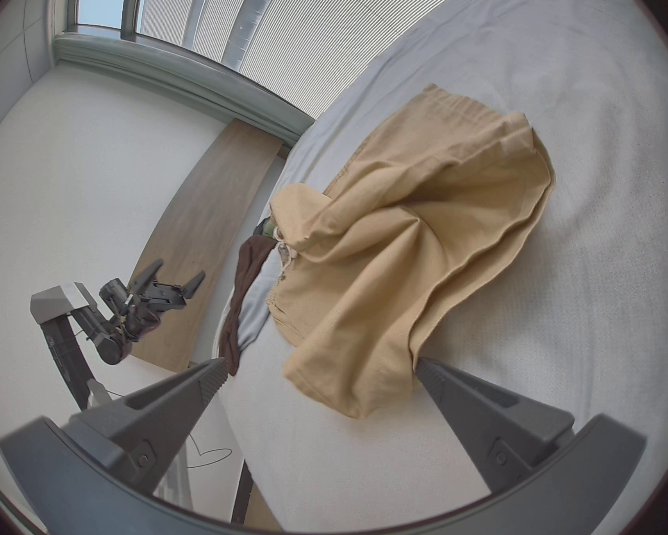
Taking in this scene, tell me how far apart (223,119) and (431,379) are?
160.7cm

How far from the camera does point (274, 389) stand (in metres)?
0.283

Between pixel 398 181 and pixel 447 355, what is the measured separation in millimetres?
130

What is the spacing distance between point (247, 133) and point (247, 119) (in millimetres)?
94

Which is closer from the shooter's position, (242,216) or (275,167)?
(242,216)

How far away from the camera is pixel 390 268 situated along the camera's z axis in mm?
140

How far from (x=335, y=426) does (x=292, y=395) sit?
0.097 meters

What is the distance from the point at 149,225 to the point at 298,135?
40.68 inches

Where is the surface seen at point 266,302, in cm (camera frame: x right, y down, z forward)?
(-14.1, 7.4, 40.9)

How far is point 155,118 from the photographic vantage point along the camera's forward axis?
77.9 centimetres

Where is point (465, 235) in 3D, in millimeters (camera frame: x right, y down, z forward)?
(95, -22, 131)

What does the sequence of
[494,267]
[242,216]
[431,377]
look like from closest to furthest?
[431,377], [494,267], [242,216]

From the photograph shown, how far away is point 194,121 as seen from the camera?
0.939 metres

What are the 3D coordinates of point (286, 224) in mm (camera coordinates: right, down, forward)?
(-72, -65, 294)

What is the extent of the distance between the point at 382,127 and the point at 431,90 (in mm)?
95

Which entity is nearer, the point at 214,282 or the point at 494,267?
the point at 494,267

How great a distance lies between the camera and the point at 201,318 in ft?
2.613

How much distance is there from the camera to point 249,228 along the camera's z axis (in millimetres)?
1019

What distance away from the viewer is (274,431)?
237mm

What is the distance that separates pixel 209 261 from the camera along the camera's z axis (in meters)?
0.866

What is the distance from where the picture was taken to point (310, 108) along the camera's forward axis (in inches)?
41.41

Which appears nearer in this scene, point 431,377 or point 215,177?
point 431,377

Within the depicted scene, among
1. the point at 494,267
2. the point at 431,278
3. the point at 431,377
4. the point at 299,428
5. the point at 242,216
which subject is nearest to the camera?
the point at 431,377
